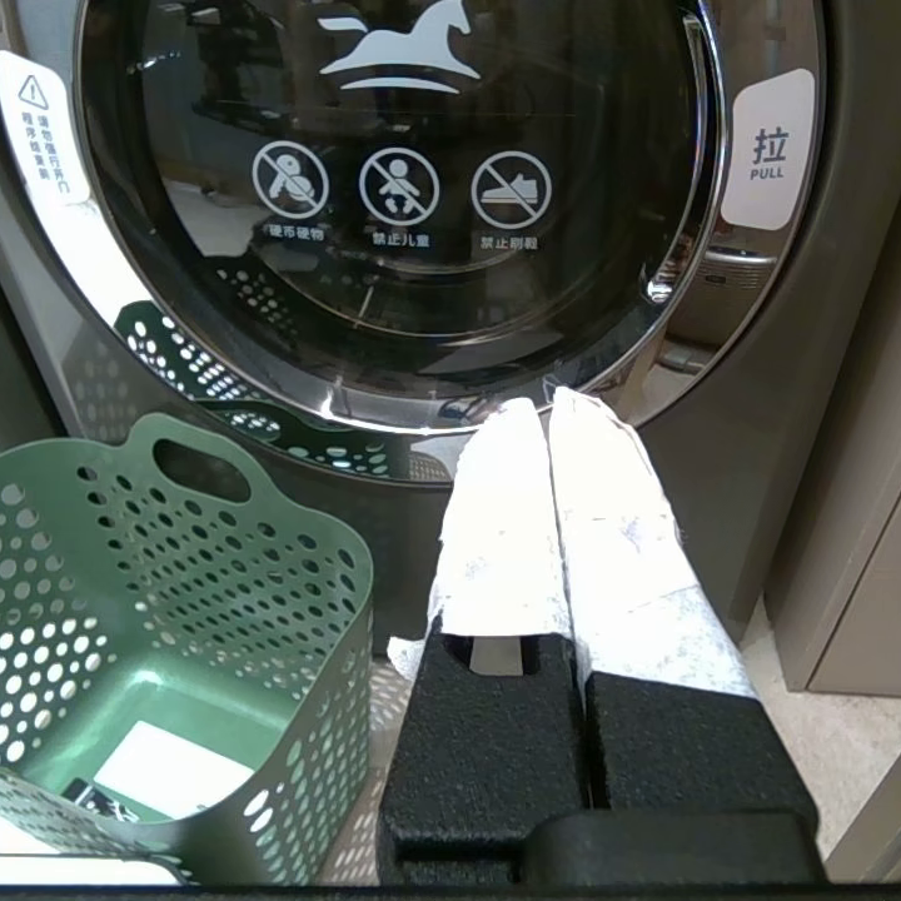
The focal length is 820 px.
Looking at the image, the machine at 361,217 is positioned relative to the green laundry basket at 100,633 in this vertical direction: up.
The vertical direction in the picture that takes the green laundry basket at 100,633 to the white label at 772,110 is up.
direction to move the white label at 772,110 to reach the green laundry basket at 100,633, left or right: left
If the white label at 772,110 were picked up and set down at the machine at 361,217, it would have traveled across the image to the left.
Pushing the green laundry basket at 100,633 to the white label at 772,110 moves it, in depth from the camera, closer
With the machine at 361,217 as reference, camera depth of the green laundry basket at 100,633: farther.
